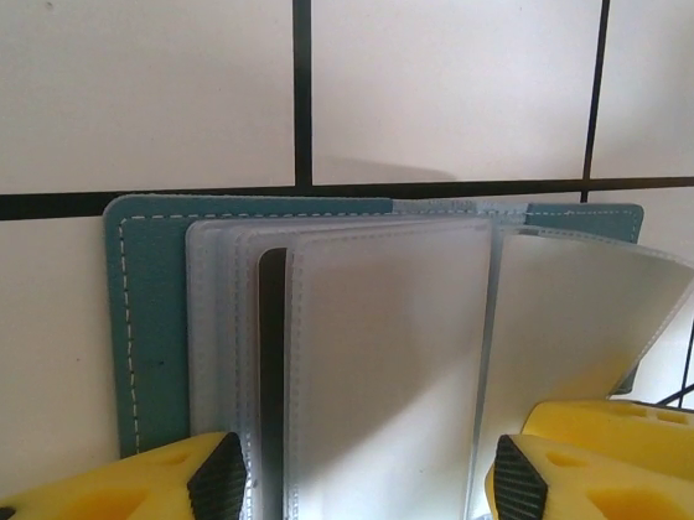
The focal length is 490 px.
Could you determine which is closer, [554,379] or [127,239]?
[127,239]

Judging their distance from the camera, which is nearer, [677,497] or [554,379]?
[677,497]

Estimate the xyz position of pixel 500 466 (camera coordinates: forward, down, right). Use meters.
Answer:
(0.089, 0.039, 0.029)

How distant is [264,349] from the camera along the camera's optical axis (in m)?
0.086

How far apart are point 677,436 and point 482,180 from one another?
9.0 cm

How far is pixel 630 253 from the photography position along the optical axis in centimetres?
12.6

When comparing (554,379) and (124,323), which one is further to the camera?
(554,379)

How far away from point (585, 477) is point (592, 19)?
0.425 feet

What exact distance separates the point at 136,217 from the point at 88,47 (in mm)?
27

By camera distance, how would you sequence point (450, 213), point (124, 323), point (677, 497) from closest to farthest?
point (677, 497) < point (124, 323) < point (450, 213)

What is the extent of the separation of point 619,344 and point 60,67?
0.486ft

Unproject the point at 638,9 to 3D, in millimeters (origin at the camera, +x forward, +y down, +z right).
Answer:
(152, -78, 91)

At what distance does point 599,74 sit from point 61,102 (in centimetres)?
14.3

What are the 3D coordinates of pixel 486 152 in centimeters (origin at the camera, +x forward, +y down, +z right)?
(12.7, -2.8, 3.6)

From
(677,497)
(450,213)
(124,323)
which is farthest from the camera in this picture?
(450,213)

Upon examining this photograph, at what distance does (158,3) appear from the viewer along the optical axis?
0.082m

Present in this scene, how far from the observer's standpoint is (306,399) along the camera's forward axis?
3.37 inches

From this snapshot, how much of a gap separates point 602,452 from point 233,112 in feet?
0.444

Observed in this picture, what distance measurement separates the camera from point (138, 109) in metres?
0.083

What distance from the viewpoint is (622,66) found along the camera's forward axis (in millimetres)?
153

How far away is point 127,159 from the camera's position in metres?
0.083

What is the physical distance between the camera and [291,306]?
8.0 centimetres

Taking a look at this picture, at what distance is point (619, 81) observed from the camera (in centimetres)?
15.3
